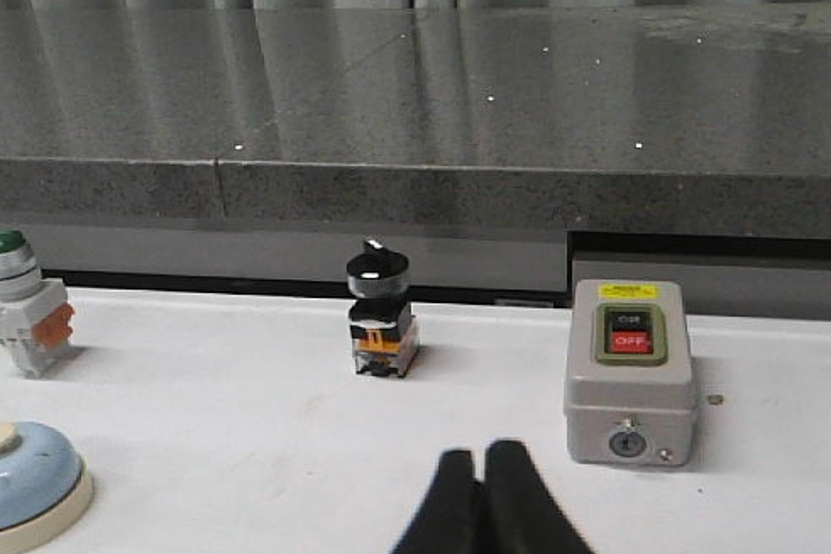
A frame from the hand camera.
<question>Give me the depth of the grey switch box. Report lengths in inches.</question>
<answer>Looks like 14.7 inches.</answer>
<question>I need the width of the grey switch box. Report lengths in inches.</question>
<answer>Close to 2.2 inches.</answer>
